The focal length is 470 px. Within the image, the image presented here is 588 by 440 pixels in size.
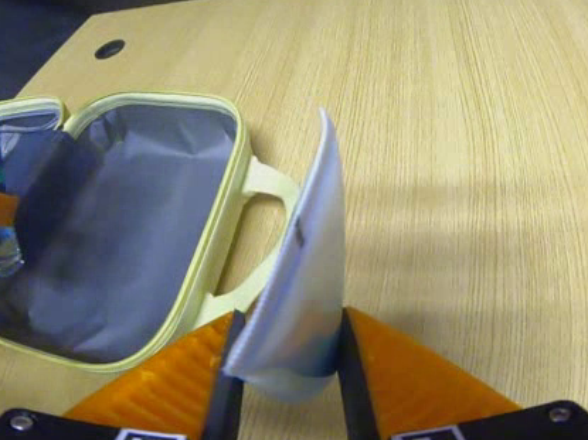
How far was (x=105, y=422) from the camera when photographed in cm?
8.7

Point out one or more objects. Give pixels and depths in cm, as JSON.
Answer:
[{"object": "table", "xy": [575, 164], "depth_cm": 36.4}, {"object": "soft tube", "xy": [299, 263], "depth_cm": 11.5}]

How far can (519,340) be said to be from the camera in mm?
300

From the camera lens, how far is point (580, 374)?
269 millimetres

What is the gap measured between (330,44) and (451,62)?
15.9 centimetres

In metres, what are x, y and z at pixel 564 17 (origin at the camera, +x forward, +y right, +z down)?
(0.469, 0.367, -0.279)

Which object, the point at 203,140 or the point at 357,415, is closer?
the point at 357,415

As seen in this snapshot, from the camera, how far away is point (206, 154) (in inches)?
17.68

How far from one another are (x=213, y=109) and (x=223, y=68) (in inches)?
7.06

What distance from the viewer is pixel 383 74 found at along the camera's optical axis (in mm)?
488

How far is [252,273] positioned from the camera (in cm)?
38.3

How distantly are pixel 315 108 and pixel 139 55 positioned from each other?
333 millimetres

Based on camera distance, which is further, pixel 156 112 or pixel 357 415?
pixel 156 112

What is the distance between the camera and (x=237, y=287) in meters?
0.38

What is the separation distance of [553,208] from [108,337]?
0.40 metres

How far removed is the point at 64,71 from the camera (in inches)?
26.09

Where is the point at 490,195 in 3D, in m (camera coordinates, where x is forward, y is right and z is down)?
(0.373, 0.172, -0.017)
